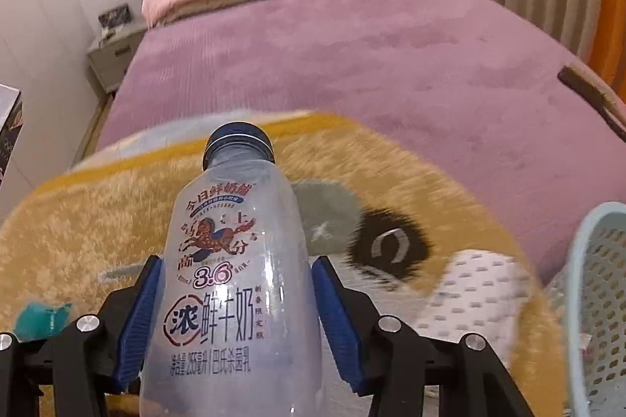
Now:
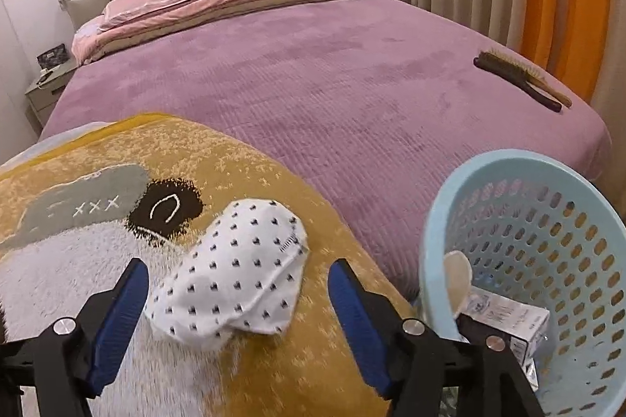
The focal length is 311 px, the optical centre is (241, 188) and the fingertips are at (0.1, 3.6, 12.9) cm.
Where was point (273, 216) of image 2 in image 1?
[519, 274]
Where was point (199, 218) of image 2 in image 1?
[429, 261]
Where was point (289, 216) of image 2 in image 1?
[523, 274]
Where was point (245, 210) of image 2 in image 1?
[489, 264]
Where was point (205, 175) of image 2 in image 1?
[423, 211]
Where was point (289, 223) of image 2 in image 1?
[525, 280]
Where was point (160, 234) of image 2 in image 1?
[393, 276]
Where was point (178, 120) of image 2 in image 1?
[367, 132]
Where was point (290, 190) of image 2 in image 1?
[502, 238]
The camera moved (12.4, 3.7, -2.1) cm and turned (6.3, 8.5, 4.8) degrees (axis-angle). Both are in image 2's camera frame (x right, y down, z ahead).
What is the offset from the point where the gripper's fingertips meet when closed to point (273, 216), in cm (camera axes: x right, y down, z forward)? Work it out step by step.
In image 1: (519, 274)
Lens distortion: too large to triangulate
Estimated depth ≈ 15.8 cm
Right of the camera = (x − centre x) × depth ÷ focal length = (273 − 241) × 15.8 ÷ 311 = 1.6 cm
Down from the camera = (y − centre y) × depth ÷ focal length = (216 − 188) × 15.8 ÷ 311 = 1.4 cm
From the fingertips = (right, down, depth) − fingertips = (1.6, 1.4, 15.8) − (0.1, 3.6, 12.9) = (1.5, -2.2, 2.9) cm
Between the fingers? no
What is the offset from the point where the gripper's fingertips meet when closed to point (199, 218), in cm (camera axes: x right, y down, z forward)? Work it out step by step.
In image 1: (429, 261)
Lens distortion: too large to triangulate
Estimated depth ≈ 19.5 cm
Right of the camera = (x − centre x) × depth ÷ focal length = (199 − 241) × 19.5 ÷ 311 = -2.6 cm
Down from the camera = (y − centre y) × depth ÷ focal length = (218 − 188) × 19.5 ÷ 311 = 1.9 cm
From the fingertips = (right, down, depth) − fingertips = (-2.6, 1.9, 19.5) − (0.1, 3.6, 12.9) = (-2.7, -1.7, 6.6) cm
Between the fingers? no
